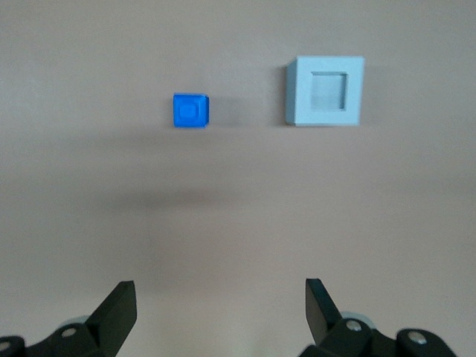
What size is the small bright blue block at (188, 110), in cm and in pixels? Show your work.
True size ~ 4.7 cm
Endpoints: (173, 110), (208, 110)
Size in the image = 208 - 173 = 35 px
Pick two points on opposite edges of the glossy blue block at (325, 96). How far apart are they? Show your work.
True size ~ 9.0 cm
Endpoints: (325, 56), (325, 125)
Size in the image = 125 - 56 = 69 px
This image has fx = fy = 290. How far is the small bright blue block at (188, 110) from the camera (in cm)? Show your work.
Distance = focal length * true size / size in the image = 290 * 4.7 / 35 = 38.9 cm
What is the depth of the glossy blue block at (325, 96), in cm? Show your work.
Distance = focal length * true size / size in the image = 290 * 9.0 / 69 = 37.8 cm
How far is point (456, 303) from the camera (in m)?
0.549
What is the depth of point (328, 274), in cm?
52.8
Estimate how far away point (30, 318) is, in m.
0.534
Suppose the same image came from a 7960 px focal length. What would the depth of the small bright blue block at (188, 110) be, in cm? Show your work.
Distance = focal length * true size / size in the image = 7960 * 4.7 / 35 = 1068.9 cm
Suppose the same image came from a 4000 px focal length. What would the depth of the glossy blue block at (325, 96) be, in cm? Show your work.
Distance = focal length * true size / size in the image = 4000 * 9.0 / 69 = 521.7 cm
